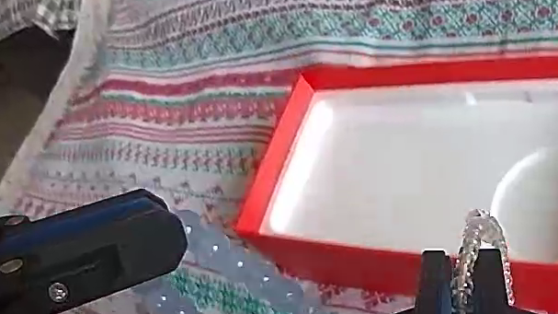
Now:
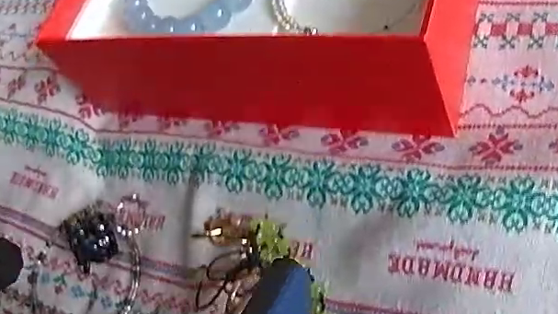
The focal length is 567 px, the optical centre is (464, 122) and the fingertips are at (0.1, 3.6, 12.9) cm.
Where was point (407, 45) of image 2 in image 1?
out of view
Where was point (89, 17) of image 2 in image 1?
[284, 202]
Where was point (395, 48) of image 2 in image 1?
out of view
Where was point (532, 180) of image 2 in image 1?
out of view
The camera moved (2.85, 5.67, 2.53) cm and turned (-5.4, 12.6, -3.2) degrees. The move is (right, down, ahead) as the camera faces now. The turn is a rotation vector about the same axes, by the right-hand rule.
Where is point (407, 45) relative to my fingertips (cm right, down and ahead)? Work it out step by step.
Match in image 1: out of view, so can't triangulate
Depth ≈ 16.2 cm
Right of the camera = (x - centre x) · depth / focal length = (407 - 464) · 16.2 / 567 = -1.6 cm
Down from the camera = (y - centre y) · depth / focal length = (45 - 122) · 16.2 / 567 = -2.2 cm
Offset = (right, down, depth) - fingertips = (-1.6, -2.2, 16.2) - (0.1, 3.6, 12.9) = (-1.7, -5.8, 3.3) cm
Between the fingers? no
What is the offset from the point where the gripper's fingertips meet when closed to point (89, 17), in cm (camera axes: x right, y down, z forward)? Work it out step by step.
Match in image 1: (284, 202)
Lens distortion: too large to triangulate
Depth ≈ 21.9 cm
Right of the camera ≈ -17.5 cm
Down from the camera ≈ -4.9 cm
Offset = (right, down, depth) - fingertips = (-17.5, -4.9, 21.9) - (0.1, 3.6, 12.9) = (-17.6, -8.5, 9.0) cm
Between the fingers? no
